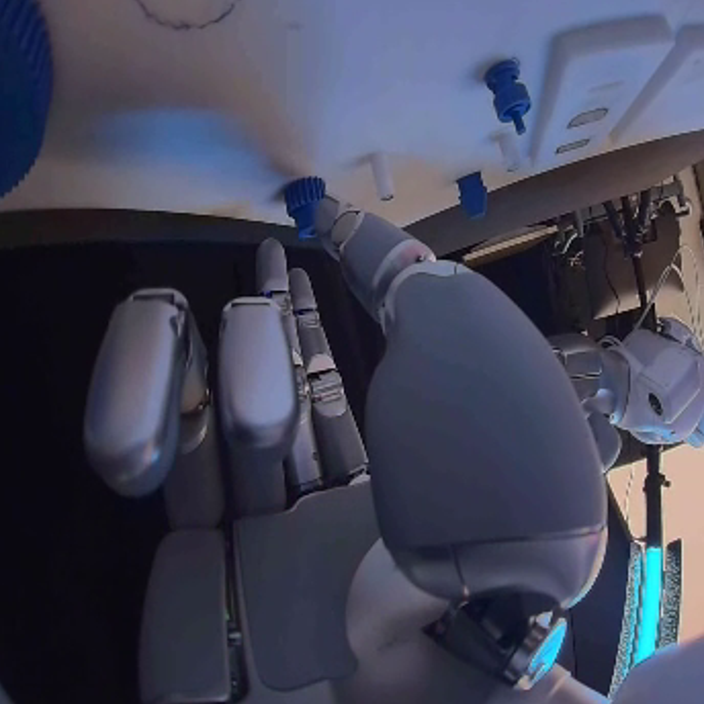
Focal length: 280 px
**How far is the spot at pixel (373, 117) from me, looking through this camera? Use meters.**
0.091

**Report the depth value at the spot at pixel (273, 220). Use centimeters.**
15.7

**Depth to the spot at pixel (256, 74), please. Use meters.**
0.058

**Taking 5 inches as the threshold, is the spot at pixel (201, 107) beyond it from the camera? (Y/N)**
N

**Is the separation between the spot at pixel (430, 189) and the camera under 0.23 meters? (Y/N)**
Y

